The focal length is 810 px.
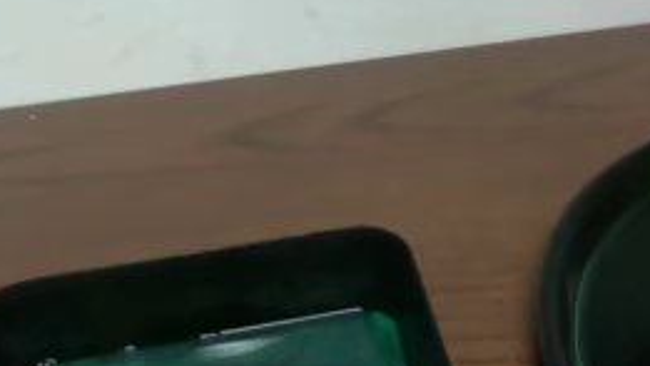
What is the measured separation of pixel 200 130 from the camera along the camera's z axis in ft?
1.81

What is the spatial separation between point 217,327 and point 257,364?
0.098 feet

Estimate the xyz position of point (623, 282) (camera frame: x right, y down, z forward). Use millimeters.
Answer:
(135, 45, 360)

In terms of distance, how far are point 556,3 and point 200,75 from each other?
0.914 feet

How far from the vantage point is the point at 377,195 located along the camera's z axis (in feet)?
1.50

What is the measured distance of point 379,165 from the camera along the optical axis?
484 mm

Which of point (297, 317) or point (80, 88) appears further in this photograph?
point (80, 88)

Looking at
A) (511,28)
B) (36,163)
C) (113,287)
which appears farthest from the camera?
(511,28)

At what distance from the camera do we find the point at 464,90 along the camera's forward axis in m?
0.56

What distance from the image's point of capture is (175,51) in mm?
613

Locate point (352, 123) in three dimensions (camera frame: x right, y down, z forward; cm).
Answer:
(1.9, -4.0, 53.6)

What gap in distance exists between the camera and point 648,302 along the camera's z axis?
34.6 cm

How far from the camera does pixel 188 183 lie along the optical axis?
1.617 ft

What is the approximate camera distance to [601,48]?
59.4cm

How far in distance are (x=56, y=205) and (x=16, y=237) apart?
36mm

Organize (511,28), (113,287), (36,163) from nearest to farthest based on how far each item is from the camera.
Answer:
1. (113,287)
2. (36,163)
3. (511,28)

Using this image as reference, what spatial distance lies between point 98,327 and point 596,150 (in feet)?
0.96

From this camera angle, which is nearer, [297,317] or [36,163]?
[297,317]

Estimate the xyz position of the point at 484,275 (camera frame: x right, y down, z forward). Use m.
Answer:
(0.076, 0.044, 0.386)

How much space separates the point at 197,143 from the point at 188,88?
9.4cm

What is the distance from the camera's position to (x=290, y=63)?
2.044 ft

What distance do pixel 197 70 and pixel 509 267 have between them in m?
0.32
